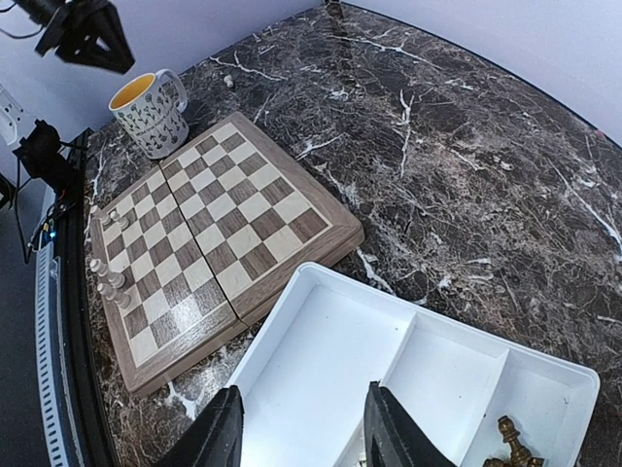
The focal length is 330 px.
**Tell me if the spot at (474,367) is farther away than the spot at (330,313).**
No.

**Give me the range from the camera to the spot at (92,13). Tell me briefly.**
Roughly 24.0 cm from the viewpoint.

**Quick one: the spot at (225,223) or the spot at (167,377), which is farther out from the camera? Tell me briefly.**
I'd go with the spot at (225,223).

